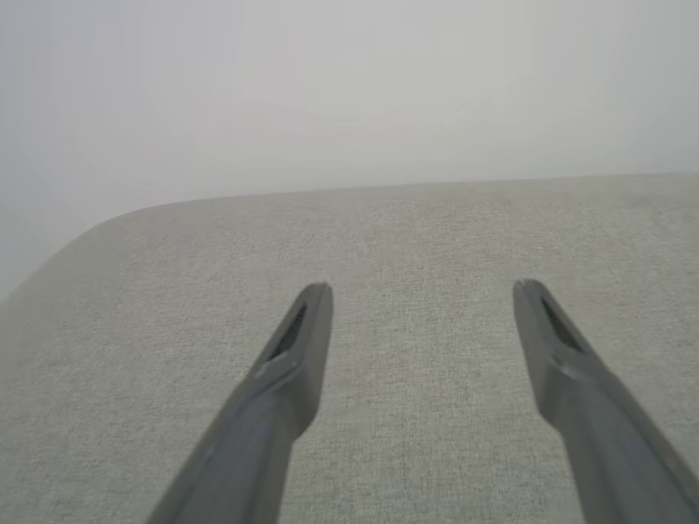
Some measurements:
(1) How far is the spot at pixel <619, 118> away from the spot at pixel <627, 215>, in m? Digits only.
Solution: 0.298
(2) How far from the camera would you say the spot at pixel <619, 118> is, in m? Digits only.
Solution: 0.573
(3) Say how far the spot at pixel <248, 343> is from the spot at pixel <320, 492>. (Unit: m) Digits only.
Solution: 0.113
(4) what depth is the spot at pixel <320, 492> at
(Unit: m) Digits only.
Solution: 0.222
(5) Is it the spot at pixel <130, 226> or the spot at pixel <248, 343> that's farther from the camera?
Solution: spot at pixel <130, 226>
